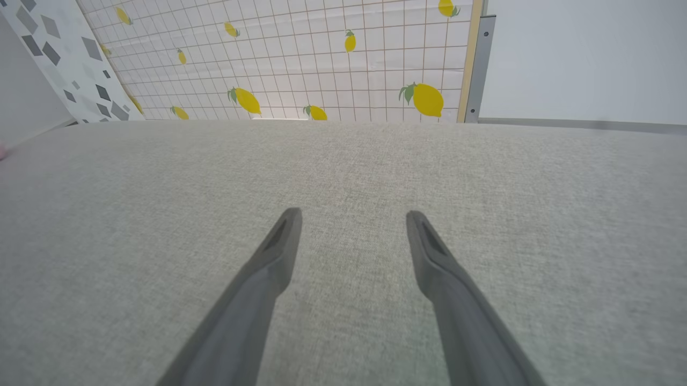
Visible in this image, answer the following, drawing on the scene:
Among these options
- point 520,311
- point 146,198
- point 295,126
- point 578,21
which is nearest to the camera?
point 520,311

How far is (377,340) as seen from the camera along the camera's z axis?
103 mm

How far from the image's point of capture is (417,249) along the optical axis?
9.2 centimetres

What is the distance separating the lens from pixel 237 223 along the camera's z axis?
0.540ft

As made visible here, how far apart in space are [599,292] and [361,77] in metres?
0.719

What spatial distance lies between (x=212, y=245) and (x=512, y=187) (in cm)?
18.4

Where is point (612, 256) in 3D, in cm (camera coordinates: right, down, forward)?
(12.4, 3.0, 11.9)

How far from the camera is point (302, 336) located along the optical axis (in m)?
0.107

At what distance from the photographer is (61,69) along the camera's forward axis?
109.3 centimetres

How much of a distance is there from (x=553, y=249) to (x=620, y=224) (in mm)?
45

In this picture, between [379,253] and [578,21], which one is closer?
[379,253]

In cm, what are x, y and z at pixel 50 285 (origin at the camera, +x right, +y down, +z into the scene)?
(-16.7, 5.4, 14.1)

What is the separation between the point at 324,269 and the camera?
0.131m

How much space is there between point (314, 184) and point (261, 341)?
128 millimetres

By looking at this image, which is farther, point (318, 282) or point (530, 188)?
point (530, 188)

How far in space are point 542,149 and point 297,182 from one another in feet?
0.617

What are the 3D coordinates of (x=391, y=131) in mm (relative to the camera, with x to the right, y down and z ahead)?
(44, -56, 251)

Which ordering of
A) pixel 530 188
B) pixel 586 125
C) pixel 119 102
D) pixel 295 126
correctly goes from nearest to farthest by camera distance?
pixel 530 188 → pixel 295 126 → pixel 586 125 → pixel 119 102

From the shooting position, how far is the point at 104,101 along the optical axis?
113.8 cm

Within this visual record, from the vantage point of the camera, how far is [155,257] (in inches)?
5.88

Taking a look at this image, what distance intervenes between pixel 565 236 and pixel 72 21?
1.489m

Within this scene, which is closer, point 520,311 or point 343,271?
point 520,311

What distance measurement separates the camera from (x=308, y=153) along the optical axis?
0.230 meters
